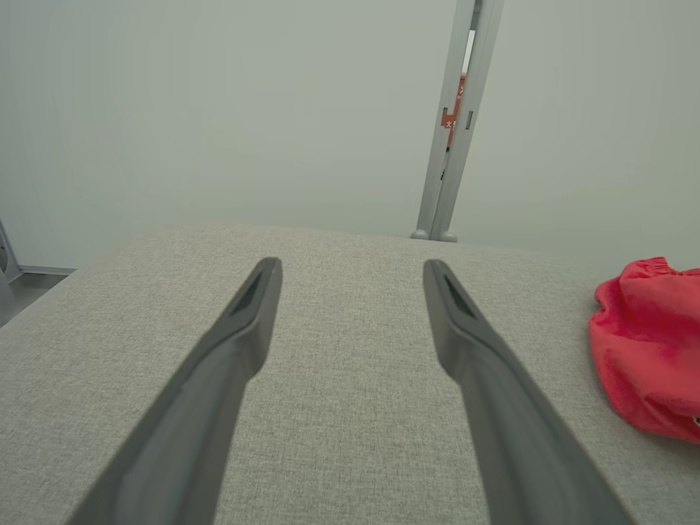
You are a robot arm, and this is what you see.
I'm wondering how far the garment @ (x=698, y=350) is from the spot at pixel (x=484, y=209). Round it. Tell me briefly.
=> About 57 centimetres.
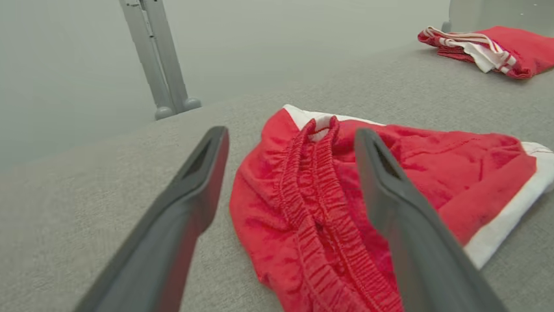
I'm wondering how far the spot at pixel (x=75, y=166) is from the spot at pixel (x=293, y=143). Round it. Tell me briefly.
=> About 25 centimetres.
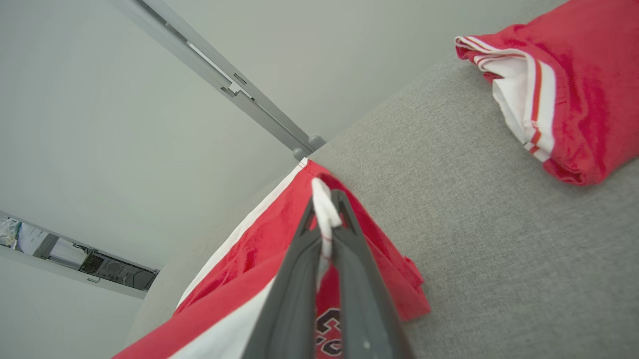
I'm wondering how far the white hem @ (x=321, y=204) is from the spot at pixel (x=431, y=161). Round it. Tell me briefly.
=> About 16 centimetres.
